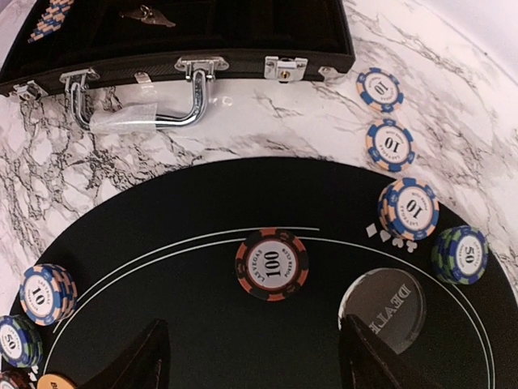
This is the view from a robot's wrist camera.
Which direction and how far sideways to align the fingertips with the black case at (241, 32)? -> 8 millimetres left.
How far should the end effector advance along its axis to be level with the black case? -> 140 millimetres.
Determine the vertical component, in the gripper camera image, of the black case's offset from the gripper's pointing line. -> 112 millimetres up.
